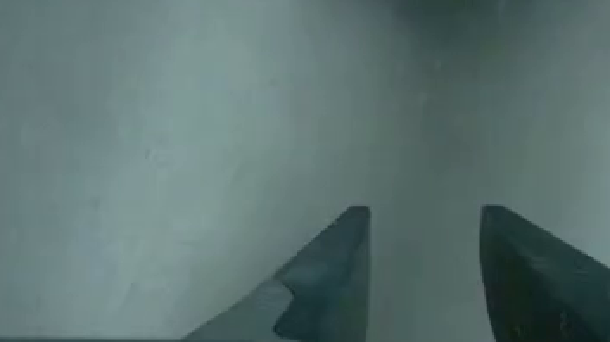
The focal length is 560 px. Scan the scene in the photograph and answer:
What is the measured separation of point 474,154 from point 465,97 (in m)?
0.030

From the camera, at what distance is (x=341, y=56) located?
10.85 inches

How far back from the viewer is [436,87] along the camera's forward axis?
0.276 metres

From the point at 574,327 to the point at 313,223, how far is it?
19.2 centimetres

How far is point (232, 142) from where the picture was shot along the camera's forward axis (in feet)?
0.853

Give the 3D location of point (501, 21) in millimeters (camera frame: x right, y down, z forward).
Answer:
(107, -81, 289)

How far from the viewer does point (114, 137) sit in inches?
10.09

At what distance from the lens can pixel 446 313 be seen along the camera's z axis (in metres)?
0.250

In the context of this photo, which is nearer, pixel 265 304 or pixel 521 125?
pixel 265 304

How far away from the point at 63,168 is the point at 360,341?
198 millimetres

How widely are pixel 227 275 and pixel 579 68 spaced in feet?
0.693

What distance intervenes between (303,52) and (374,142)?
5.7 cm

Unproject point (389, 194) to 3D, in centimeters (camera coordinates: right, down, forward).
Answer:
(4.0, 1.1, 26.1)

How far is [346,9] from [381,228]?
0.113 metres

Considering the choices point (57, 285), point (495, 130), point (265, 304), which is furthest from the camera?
point (495, 130)

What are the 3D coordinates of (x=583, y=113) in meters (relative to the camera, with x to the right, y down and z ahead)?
(0.147, -0.030, 0.280)

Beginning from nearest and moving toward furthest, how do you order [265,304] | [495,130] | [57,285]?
1. [265,304]
2. [57,285]
3. [495,130]

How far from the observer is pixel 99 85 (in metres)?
0.261

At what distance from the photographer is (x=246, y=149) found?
10.24 inches

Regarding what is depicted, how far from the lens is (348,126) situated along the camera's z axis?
0.875 feet

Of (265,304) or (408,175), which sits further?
(408,175)

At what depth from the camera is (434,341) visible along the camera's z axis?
246 mm

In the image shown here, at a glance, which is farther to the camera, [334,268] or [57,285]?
[57,285]
